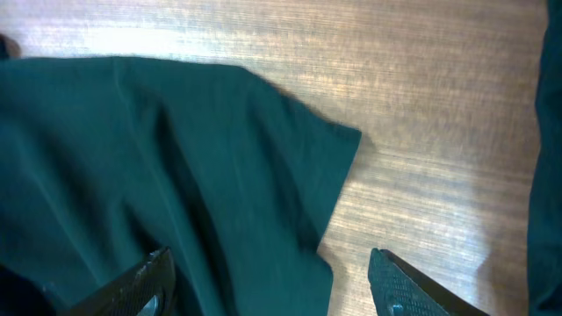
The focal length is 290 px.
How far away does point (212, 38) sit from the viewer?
218 mm

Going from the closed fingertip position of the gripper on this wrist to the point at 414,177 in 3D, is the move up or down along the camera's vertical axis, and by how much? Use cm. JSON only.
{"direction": "up", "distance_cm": 2.2}

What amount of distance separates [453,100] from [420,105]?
0.064 feet

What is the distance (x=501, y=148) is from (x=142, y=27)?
0.273 meters

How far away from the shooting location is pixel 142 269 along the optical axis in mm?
73

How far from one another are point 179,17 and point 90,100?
0.099 meters

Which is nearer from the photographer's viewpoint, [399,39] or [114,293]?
[114,293]

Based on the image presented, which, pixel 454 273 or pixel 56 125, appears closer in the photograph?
pixel 454 273

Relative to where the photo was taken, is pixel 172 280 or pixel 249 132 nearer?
pixel 172 280

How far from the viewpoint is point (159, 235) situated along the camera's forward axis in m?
0.209

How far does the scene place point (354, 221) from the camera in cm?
18.1

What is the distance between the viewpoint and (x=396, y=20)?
18.7 cm

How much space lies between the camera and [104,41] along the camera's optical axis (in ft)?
0.794

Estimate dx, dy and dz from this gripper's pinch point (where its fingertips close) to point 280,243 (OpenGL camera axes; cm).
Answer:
(0.2, -2.2, -9.2)

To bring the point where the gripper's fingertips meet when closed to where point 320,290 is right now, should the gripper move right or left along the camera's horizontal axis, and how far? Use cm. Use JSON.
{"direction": "right", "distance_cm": 2.6}

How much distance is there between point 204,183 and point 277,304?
9.5 cm

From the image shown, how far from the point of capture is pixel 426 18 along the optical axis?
183mm

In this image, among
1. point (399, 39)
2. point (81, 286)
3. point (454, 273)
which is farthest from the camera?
point (81, 286)

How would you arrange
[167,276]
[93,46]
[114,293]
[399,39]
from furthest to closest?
[93,46], [399,39], [167,276], [114,293]

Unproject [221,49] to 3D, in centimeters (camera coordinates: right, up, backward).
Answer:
(-4.3, 8.1, -21.5)

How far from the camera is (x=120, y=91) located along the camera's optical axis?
0.727 ft

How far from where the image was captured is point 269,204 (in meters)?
0.192

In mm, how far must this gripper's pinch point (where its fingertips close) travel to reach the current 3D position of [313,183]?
97

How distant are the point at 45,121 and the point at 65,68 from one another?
4.8cm

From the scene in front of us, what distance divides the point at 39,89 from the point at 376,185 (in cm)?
28.4

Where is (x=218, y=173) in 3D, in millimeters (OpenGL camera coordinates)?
(-43, -12, -203)

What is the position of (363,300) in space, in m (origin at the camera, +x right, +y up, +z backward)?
(0.053, -0.089, -0.175)
